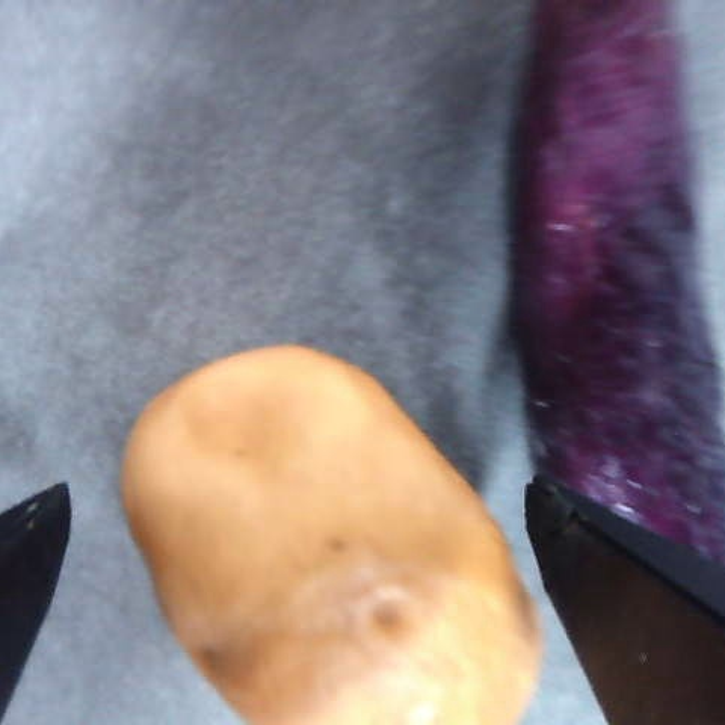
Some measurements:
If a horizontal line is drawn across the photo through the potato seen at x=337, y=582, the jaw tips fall above it.
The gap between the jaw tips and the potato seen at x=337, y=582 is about 1.1 in.
